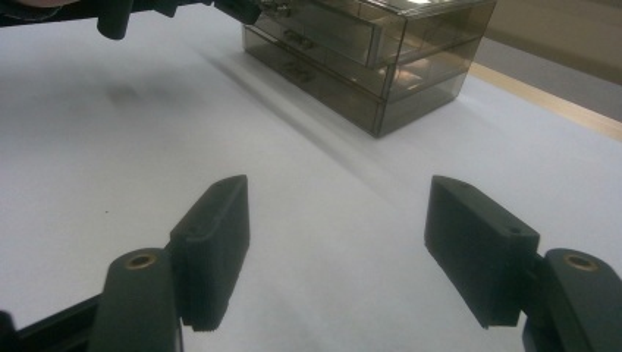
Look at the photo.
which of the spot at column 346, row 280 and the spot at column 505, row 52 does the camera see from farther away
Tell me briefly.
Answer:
That's the spot at column 505, row 52.
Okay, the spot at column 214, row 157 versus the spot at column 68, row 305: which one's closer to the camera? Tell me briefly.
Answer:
That's the spot at column 68, row 305.
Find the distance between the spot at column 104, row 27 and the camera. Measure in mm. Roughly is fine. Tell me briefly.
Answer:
It's about 292 mm away.
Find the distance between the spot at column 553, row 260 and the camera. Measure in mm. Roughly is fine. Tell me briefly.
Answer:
64 mm from the camera.
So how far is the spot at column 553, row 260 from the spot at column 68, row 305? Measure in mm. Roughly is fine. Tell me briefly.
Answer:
Around 212 mm, point to point.
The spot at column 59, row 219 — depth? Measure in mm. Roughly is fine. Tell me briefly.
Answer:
Estimated at 208 mm.
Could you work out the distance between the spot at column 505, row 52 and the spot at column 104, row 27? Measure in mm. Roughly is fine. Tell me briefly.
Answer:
It's about 2571 mm.
